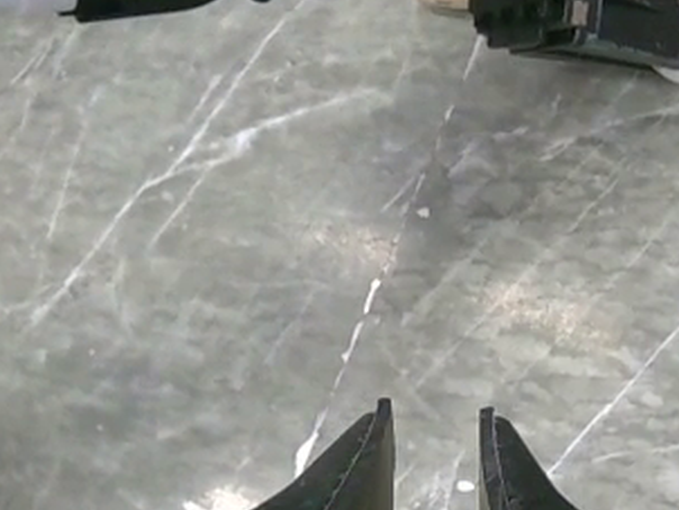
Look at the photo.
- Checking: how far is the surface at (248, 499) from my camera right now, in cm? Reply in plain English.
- Looking through the camera, the surface at (248, 499) is about 46.3 centimeters away.
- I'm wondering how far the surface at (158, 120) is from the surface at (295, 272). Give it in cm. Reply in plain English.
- The estimated distance from the surface at (158, 120) to the surface at (295, 272) is 13.8 centimeters.
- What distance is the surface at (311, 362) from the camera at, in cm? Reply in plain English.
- Measured from the camera, the surface at (311, 362) is 47.0 centimeters away.
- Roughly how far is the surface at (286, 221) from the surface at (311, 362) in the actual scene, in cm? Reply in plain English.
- The surface at (286, 221) and the surface at (311, 362) sit about 8.1 centimeters from each other.
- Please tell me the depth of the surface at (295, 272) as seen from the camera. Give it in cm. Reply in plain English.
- From the viewpoint of this photo, the surface at (295, 272) is 48.8 centimeters away.
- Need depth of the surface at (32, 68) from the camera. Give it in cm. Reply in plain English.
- The distance from the camera to the surface at (32, 68) is 60.3 centimeters.
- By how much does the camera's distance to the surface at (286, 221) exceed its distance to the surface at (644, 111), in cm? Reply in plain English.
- With the surface at (644, 111) set to zero depth, the surface at (286, 221) sits at 6.5 centimeters.
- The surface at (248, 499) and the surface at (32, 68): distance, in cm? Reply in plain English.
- Measured point to point, the surface at (248, 499) and the surface at (32, 68) are 31.7 centimeters apart.
